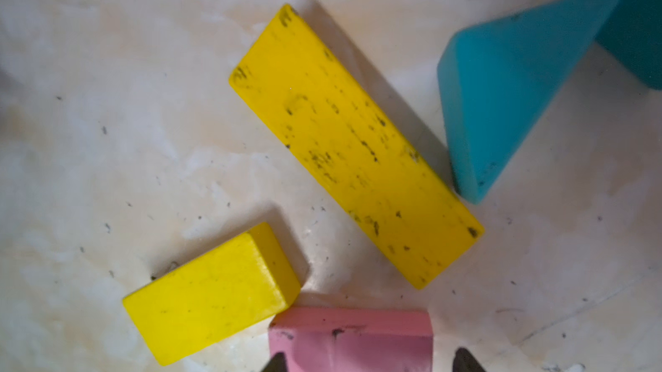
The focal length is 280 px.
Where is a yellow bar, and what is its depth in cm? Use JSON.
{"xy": [290, 80], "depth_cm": 8.8}
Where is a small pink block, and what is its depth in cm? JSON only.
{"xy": [357, 355], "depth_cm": 10.0}
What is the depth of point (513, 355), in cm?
11.3
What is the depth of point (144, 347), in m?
0.127
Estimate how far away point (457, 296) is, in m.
0.111
